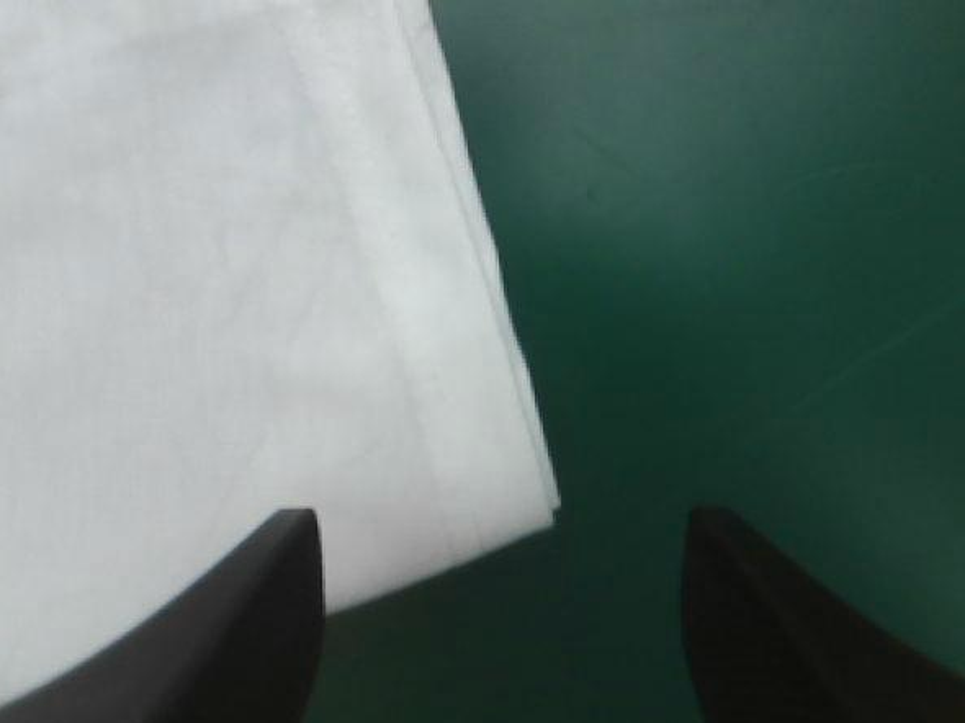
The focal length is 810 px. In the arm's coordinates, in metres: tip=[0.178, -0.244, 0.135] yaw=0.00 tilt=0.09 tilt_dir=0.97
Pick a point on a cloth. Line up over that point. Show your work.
Cloth: pixel (198, 296)
Spot straight below the gripper: (494, 422)
Offset right in the image ≈ -0.058 m
Offset up in the image ≈ 0.030 m
Image right, in the arm's axes = (cos(yaw), sin(yaw)) = (cos(0.00), sin(0.00)) = (1.000, 0.000)
Image up, in the arm's axes = (-sin(yaw), cos(yaw)) = (0.000, 1.000)
Move = offset right × image right + offset up × image up = -0.058 × (1.000, 0.000) + 0.030 × (0.000, 1.000) = (-0.058, 0.030) m
New position = tip + move = (0.178, -0.244) + (-0.058, 0.030) = (0.120, -0.214) m
Length of the move = √((-0.058)² + 0.030²) = 0.065 m
Lined up before the move (within 0.02 m)? 0.065 ≥ 0.02, so no
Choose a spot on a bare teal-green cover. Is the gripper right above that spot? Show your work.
Bare teal-green cover: pixel (772, 244)
Spot straight below the gripper: (494, 422)
Offset right in the image ≈ 0.060 m
Offset up in the image ≈ 0.036 m
Image right, in the arm's axes = (cos(yaw), sin(yaw)) = (cos(0.00), sin(0.00)) = (1.000, 0.000)
Image up, in the arm's axes = (-sin(yaw), cos(yaw)) = (0.000, 1.000)
Move = offset right × image right + offset up × image up = 0.060 × (1.000, 0.000) + 0.036 × (0.000, 1.000) = (0.060, 0.036) m
New position = tip + move = (0.178, -0.244) + (0.060, 0.036) = (0.238, -0.208) m
Length of the move = √(0.060² + 0.036²) = 0.070 m
Lined up (within 0.02 m)? 0.070 ≥ 0.02, so no
